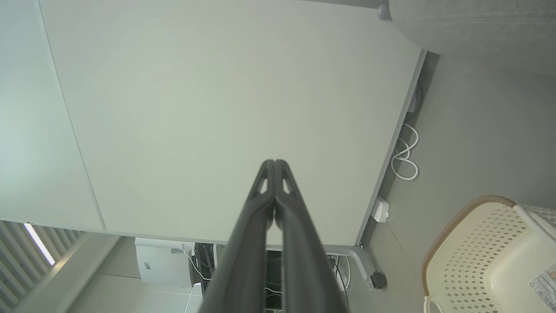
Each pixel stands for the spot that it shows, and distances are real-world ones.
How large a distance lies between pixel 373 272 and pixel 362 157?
504 millimetres

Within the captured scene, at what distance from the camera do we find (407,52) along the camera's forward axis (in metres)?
0.63

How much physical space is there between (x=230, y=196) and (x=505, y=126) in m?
0.85

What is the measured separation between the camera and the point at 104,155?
31.28 inches

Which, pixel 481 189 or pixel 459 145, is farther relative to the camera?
pixel 459 145

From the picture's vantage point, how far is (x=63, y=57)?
63.4cm

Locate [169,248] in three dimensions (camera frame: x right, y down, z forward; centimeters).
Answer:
(-57.0, 50.0, 112.0)

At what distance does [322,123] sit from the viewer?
73.2 centimetres

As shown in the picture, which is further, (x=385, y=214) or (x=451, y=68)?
(x=385, y=214)

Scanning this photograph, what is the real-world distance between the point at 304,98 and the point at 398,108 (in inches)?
12.61

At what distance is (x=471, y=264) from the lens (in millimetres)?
443

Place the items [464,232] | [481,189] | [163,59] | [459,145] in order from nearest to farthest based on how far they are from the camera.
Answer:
[464,232] < [481,189] < [459,145] < [163,59]

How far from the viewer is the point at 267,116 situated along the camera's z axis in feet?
2.37

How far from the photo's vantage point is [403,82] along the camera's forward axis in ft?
2.20

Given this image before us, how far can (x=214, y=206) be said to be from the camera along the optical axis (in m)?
0.90

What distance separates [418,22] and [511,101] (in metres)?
0.36

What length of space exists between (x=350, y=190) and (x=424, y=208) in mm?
259

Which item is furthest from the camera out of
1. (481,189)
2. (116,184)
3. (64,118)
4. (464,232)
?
(116,184)

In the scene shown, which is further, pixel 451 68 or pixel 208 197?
pixel 208 197

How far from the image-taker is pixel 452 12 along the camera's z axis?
0.21m

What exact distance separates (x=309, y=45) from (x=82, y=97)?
768 mm

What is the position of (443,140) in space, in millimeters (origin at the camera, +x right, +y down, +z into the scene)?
(499, -42, 622)

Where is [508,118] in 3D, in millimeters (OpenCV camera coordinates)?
(509, -79, 441)
